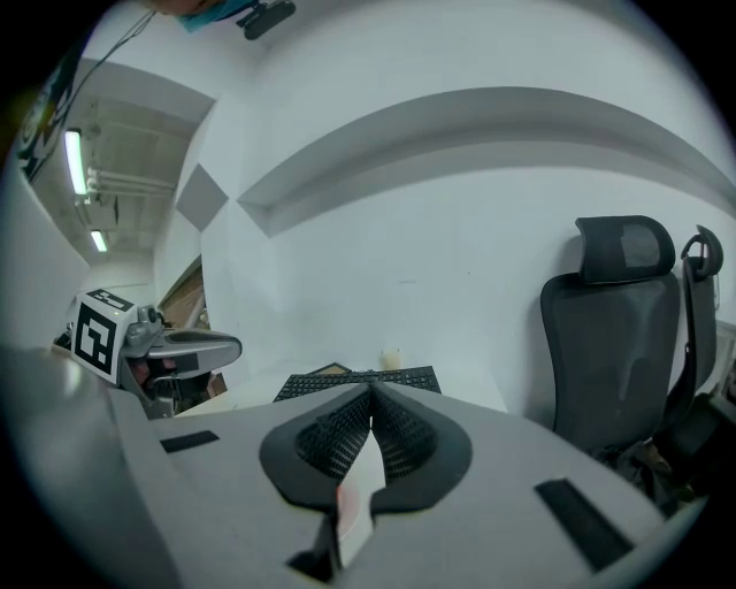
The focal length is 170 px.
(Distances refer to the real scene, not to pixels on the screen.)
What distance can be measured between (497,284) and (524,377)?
0.305 meters

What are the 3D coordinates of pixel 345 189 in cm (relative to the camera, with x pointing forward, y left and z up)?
(55.8, 9.0, 37.8)

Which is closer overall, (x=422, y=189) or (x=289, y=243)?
(x=422, y=189)

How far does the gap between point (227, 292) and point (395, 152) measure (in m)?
0.825

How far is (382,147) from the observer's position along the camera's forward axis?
47.3 cm

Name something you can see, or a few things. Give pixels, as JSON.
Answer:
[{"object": "apple", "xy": [342, 498]}]

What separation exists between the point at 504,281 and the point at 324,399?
51.3cm

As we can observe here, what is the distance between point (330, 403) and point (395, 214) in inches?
20.86

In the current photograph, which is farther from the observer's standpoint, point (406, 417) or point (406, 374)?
point (406, 374)

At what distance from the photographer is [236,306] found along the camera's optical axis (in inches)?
22.87

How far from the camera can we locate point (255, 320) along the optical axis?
2.132ft

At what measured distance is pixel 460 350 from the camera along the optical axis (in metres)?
0.471

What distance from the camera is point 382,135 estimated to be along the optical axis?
414mm

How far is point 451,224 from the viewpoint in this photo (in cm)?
44.6

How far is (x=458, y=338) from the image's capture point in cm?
47.1

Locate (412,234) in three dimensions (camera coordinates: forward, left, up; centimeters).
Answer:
(49.1, -12.2, 18.2)

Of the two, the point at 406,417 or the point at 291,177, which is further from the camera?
the point at 291,177

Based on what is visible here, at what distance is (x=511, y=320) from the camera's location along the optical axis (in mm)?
408
